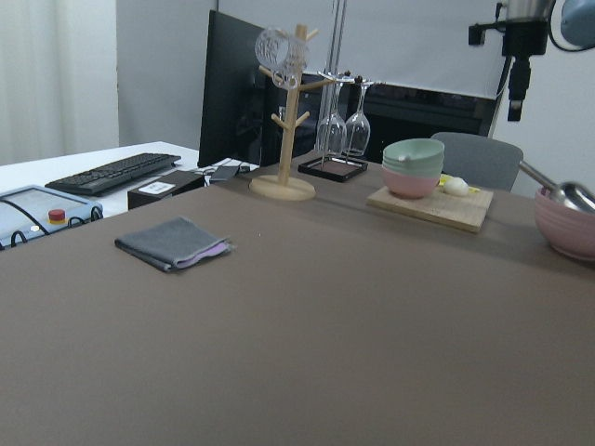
(1) From the camera, how far is pixel [178, 287]?
1) 371 mm 2) 770 mm 3) 535 mm
Solution: 3) 535 mm
(2) Can you tell how far pixel [221, 66] is from the camera?
1) 901 mm 2) 435 mm
Solution: 1) 901 mm
(3) please estimate depth for pixel [75, 394]
1) 613 mm 2) 359 mm
Solution: 2) 359 mm
(4) Of pixel [456, 295] and pixel [558, 221], which sits deeper in the scene?
1) pixel [558, 221] 2) pixel [456, 295]
Solution: 1) pixel [558, 221]
(5) depth from camera for pixel [166, 228]
1) 353 mm 2) 670 mm
Solution: 2) 670 mm
(6) What depth would a depth sensor at the camera report for pixel [335, 195]?
1) 2107 mm 2) 461 mm 3) 4504 mm 4) 986 mm
Solution: 4) 986 mm
(7) What's the as-the-crow-flies distance from pixel [335, 195] to pixel [75, 394]?
1) 5311 mm 2) 713 mm 3) 1393 mm 4) 2720 mm
Solution: 2) 713 mm
